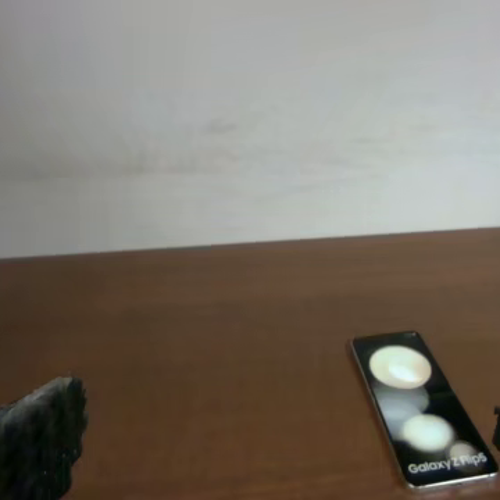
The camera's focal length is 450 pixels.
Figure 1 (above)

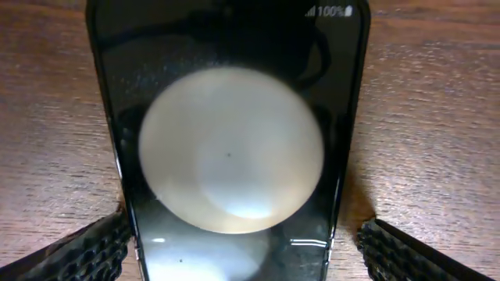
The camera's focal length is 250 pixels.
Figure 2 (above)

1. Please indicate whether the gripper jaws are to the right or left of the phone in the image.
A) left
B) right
B
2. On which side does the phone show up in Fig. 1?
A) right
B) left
A
